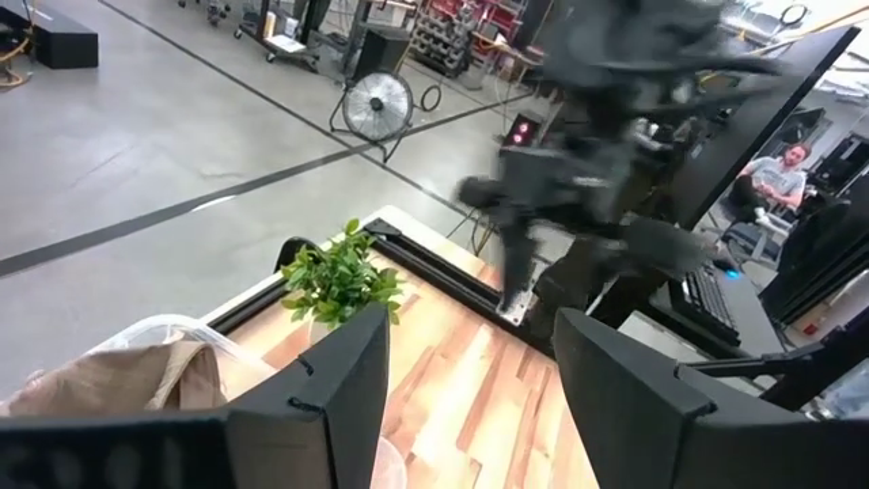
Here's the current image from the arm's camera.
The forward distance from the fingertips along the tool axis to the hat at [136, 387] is 178 millimeters.
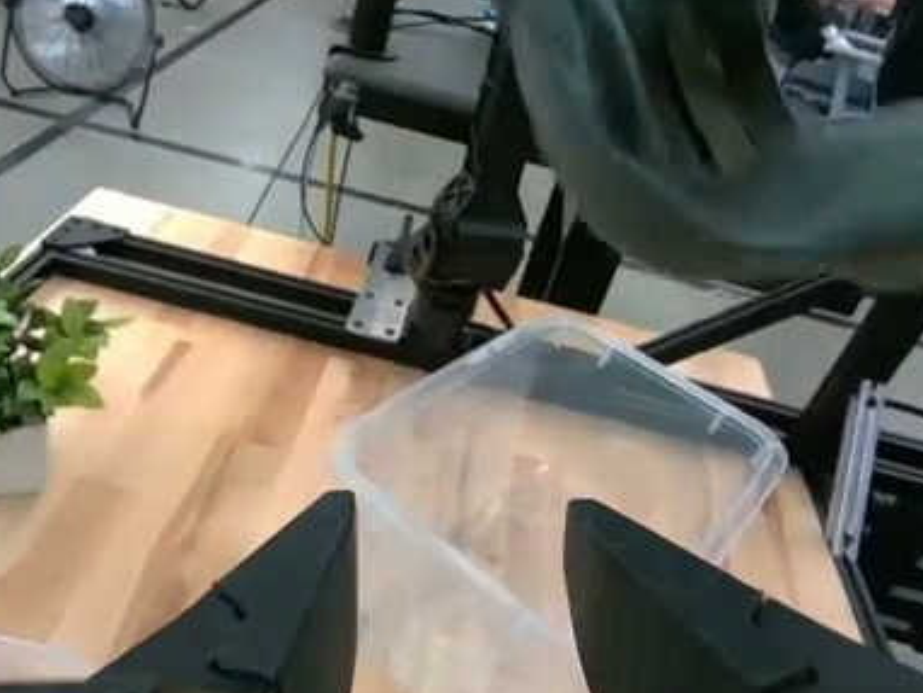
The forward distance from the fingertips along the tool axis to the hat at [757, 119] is 84 millimeters.
